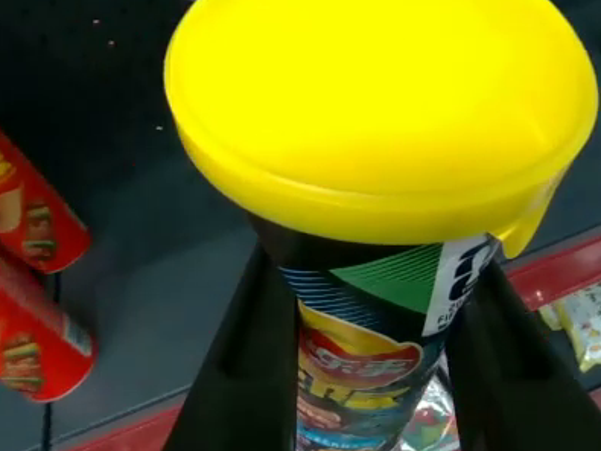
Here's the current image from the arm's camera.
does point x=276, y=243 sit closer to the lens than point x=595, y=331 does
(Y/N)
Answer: Y
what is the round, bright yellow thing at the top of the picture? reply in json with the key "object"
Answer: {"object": "lid"}
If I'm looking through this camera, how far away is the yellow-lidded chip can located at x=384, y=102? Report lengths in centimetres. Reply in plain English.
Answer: The yellow-lidded chip can located at x=384, y=102 lies at roughly 6.6 cm from the camera.
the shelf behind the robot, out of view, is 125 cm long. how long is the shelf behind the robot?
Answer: the shelf is 125 cm long.
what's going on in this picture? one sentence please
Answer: a dark can with a bright yellow lid is between two black gripper fingers, with two red cylinders lying on a dark surface to the left and some shiny packaging at the lower right.
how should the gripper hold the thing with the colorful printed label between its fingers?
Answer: hold it gently around its sides so it doesn't get crushed or dented.
